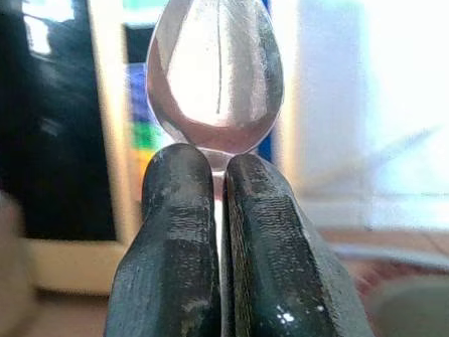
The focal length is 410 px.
width of the spoon bowl?
A: 0.045 metres
B: 0.096 metres
Answer: A
How far back from the lens is the spoon bowl?
A: 0.232 metres
B: 0.111 metres
Answer: B
